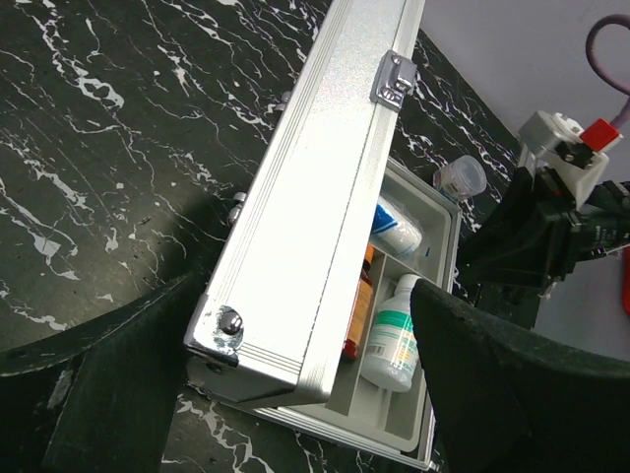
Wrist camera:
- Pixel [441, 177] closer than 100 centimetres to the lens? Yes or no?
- yes
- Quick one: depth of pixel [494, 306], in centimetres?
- approximately 58.2 centimetres
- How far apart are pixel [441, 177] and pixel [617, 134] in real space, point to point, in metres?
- approximately 0.302 metres
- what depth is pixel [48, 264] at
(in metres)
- approximately 0.307 metres
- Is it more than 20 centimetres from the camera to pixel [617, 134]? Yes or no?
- yes
